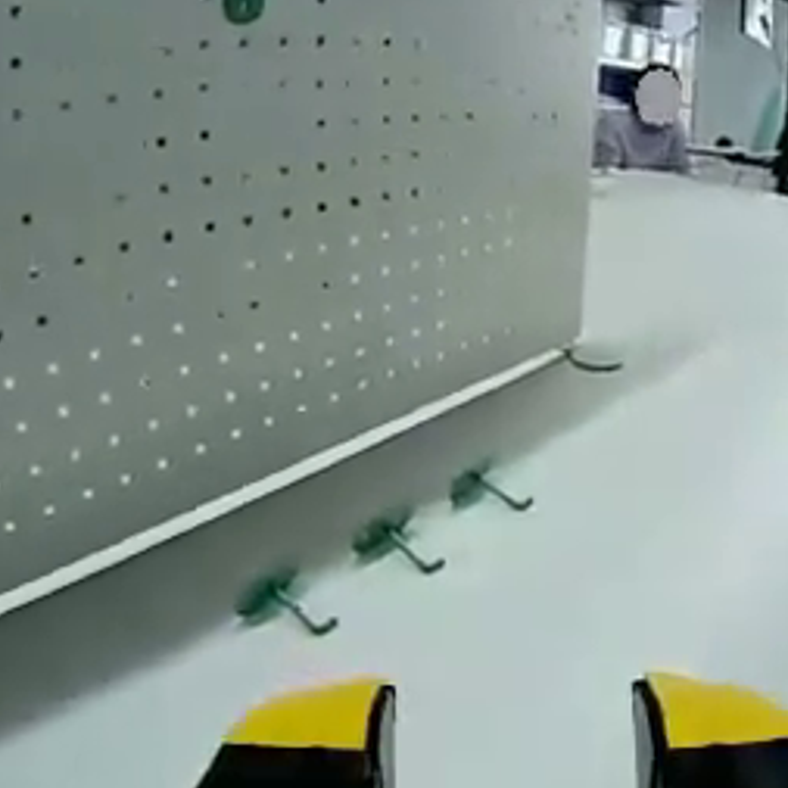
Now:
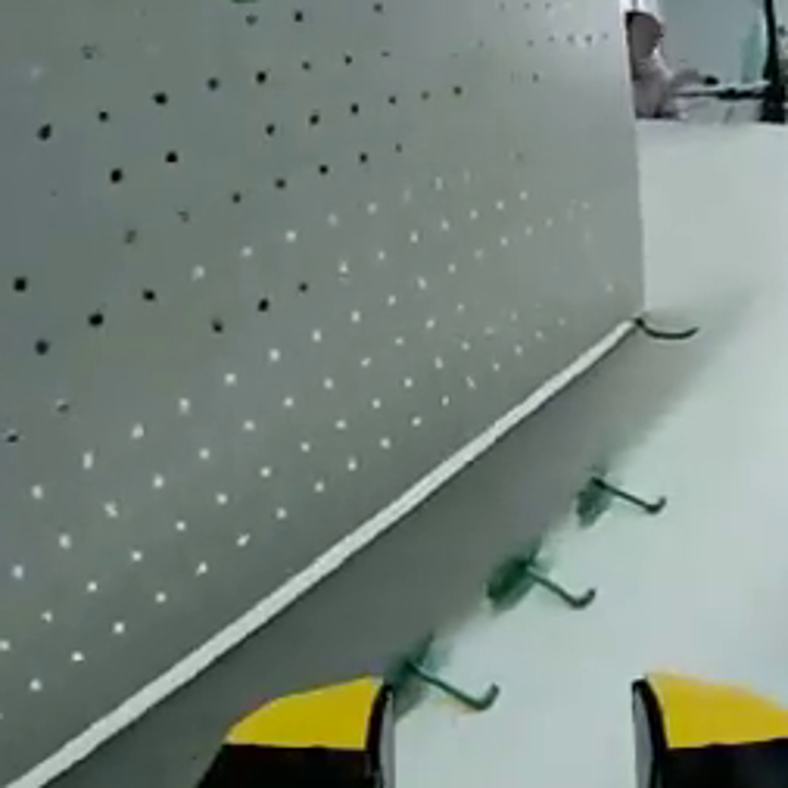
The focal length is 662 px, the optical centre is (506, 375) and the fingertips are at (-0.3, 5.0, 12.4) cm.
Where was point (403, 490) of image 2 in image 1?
[315, 452]
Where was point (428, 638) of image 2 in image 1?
[292, 572]
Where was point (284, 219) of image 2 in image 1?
[246, 207]
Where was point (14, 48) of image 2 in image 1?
[39, 33]
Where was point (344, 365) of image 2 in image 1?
[275, 336]
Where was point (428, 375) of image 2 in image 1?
[349, 359]
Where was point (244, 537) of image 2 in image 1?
[163, 461]
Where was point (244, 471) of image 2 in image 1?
[173, 407]
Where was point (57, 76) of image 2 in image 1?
[71, 62]
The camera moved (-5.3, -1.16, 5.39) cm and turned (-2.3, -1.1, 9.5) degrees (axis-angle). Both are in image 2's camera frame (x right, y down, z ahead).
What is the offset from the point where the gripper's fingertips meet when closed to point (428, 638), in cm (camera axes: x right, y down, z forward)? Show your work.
Same point in image 1: (292, 572)
Lens distortion: too large to triangulate
Estimated depth ≈ 29.4 cm
Right of the camera ≈ -3.7 cm
Down from the camera ≈ 12.5 cm
Offset = (right, down, depth) − fingertips = (-3.7, 12.5, 29.4) − (-0.3, 5.0, 12.4) = (-3.4, 7.5, 17.0) cm
Between the fingers? no
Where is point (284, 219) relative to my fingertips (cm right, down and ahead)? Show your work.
Same point in image 1: (246, 207)
Lens distortion: too large to triangulate
Estimated depth ≈ 28.6 cm
Right of the camera ≈ -10.2 cm
Down from the camera ≈ -7.2 cm
Offset = (right, down, depth) − fingertips = (-10.2, -7.2, 28.6) − (-0.3, 5.0, 12.4) = (-9.9, -12.2, 16.2) cm
Between the fingers? no
